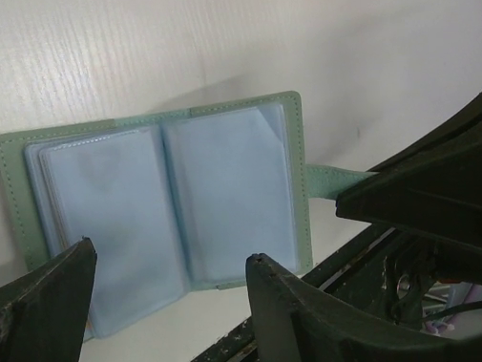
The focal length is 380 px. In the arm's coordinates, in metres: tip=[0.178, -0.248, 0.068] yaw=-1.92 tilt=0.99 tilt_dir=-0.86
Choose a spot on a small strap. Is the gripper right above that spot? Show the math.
Small strap: pixel (326, 181)
Going straight down, the gripper lands at: (122, 250)
Offset right in the picture ~ 0.108 m
Offset up in the picture ~ 0.034 m
Picture right, in the arm's axes = (cos(yaw), sin(yaw)) = (cos(-1.92), sin(-1.92)) = (-0.342, -0.940)
Picture up, in the arm's axes = (-sin(yaw), cos(yaw)) = (0.940, -0.342)
Move = offset right * picture right + offset up * picture up = 0.108 * (-0.342, -0.940) + 0.034 * (0.940, -0.342) = (-0.005, -0.113) m
Goal = tip + move = (0.178, -0.248) + (-0.005, -0.113) = (0.173, -0.361) m
Distance to move = sqrt((-0.005)**2 + (-0.113)**2) = 0.113 m
Lined up (within 0.02 m)? 0.113 >= 0.02, so no
